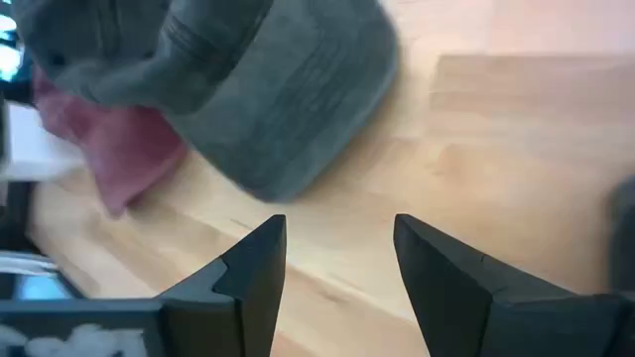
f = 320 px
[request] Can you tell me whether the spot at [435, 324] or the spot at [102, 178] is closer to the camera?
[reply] The spot at [435, 324].
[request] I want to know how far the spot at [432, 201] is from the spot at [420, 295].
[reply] 3.0in.
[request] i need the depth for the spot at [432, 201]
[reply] 6.1in.
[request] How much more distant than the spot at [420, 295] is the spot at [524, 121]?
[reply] 1.8in.
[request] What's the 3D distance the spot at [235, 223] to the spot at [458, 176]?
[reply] 6.1in.
